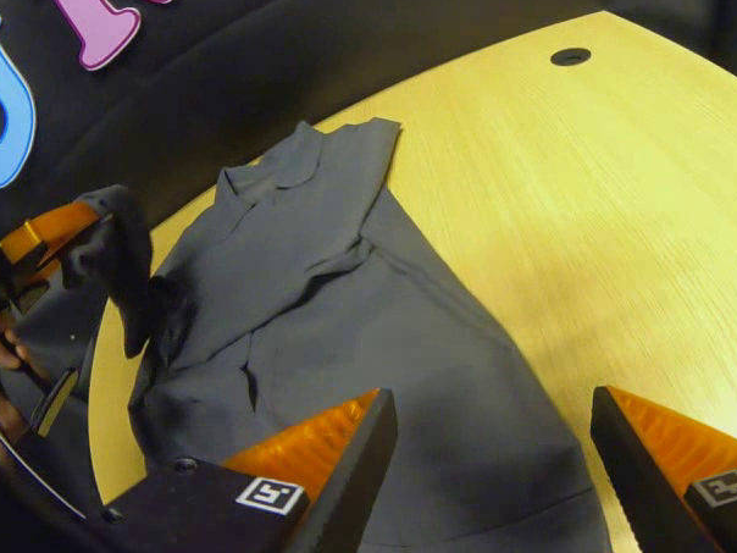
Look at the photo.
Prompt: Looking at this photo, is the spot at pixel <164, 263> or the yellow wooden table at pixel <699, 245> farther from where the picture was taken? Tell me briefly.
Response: Probably the spot at pixel <164, 263>.

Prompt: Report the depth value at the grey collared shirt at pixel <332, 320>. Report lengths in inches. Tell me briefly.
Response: That's 13.5 inches.

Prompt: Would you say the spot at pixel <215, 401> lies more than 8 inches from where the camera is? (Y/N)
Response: Y.

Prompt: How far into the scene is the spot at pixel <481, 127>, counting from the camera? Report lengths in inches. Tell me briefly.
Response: Somewhere near 15.5 inches.

